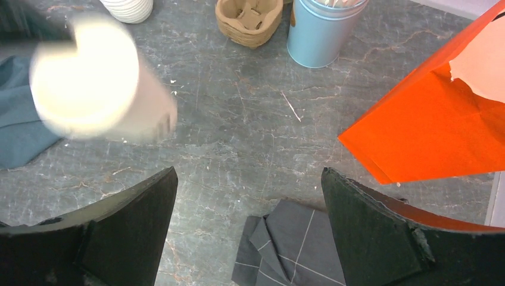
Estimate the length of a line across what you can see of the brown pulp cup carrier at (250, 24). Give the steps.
Actual span: about 10.6 cm
Edge pixels: (218, 24), (279, 24)
Span in the image = 279 - 218 = 61 px
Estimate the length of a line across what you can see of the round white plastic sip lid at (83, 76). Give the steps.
Actual span: about 8.2 cm
Edge pixels: (30, 76), (138, 76)
Span in the image = 138 - 30 = 108 px
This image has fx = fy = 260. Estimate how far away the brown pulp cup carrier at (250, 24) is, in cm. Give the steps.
Depth = focal length * actual span / span in the image = 260 * 10.6 / 61 = 45.2 cm
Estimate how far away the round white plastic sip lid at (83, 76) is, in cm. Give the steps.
Depth = focal length * actual span / span in the image = 260 * 8.2 / 108 = 19.7 cm
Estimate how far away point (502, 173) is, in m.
0.445
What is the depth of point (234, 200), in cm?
44.3
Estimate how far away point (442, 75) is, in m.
0.214
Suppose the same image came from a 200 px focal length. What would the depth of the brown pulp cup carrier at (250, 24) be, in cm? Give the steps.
Depth = focal length * actual span / span in the image = 200 * 10.6 / 61 = 34.8 cm
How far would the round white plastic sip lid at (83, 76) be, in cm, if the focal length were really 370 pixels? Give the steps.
Depth = focal length * actual span / span in the image = 370 * 8.2 / 108 = 28.1 cm
